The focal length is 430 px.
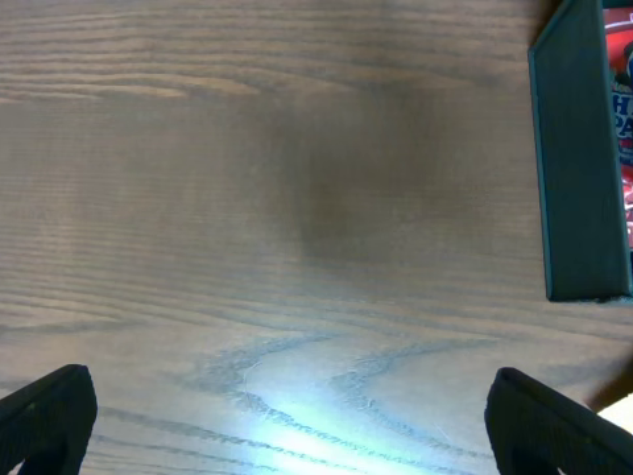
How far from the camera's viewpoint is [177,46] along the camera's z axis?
0.343 meters

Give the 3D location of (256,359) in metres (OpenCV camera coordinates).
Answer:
(-0.043, 0.086, 0.299)

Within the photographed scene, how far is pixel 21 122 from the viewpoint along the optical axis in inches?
13.52

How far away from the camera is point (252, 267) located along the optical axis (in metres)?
0.310

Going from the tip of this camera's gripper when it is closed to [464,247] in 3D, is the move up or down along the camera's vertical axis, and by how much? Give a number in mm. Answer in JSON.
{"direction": "up", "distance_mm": 27}

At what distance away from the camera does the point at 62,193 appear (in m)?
0.330

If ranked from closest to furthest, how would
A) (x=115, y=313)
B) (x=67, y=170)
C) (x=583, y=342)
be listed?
(x=583, y=342), (x=115, y=313), (x=67, y=170)

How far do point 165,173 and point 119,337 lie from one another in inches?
5.07

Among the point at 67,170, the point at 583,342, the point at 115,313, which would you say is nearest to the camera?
the point at 583,342

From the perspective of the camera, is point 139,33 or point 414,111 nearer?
point 414,111

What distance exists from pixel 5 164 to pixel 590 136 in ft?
1.383

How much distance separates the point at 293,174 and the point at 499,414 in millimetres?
248

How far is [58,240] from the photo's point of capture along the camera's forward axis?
32.4cm

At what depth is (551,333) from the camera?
0.947ft

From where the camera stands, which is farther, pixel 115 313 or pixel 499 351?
pixel 115 313

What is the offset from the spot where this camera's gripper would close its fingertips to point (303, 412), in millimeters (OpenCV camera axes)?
(-1, 85, 196)

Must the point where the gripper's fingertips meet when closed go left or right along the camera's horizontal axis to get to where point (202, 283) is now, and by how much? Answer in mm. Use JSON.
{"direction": "left", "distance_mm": 77}

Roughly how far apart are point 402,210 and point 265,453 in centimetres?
19.3

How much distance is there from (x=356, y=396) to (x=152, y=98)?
276mm

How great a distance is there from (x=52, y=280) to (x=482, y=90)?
35.5cm

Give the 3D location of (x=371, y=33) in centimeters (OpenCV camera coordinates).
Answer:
(4.2, -15.7, 33.2)

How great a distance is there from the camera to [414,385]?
11.38 inches

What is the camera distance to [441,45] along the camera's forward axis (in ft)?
1.072

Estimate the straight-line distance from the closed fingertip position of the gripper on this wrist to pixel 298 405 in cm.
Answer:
21.3

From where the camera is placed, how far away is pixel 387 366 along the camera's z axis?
0.292 metres

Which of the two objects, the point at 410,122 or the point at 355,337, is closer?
the point at 355,337

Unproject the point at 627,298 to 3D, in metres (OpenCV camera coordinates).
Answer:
(0.151, 0.030, 0.218)
